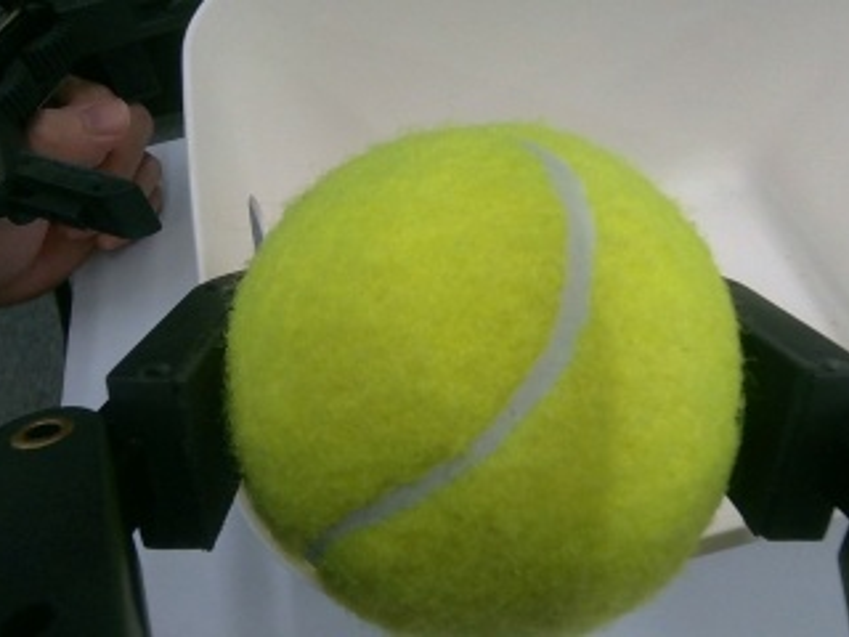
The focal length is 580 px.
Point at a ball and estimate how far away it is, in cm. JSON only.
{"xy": [484, 380], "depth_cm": 6.0}
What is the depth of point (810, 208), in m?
0.272
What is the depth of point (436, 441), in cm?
6.0
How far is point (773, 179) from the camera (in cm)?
28.5
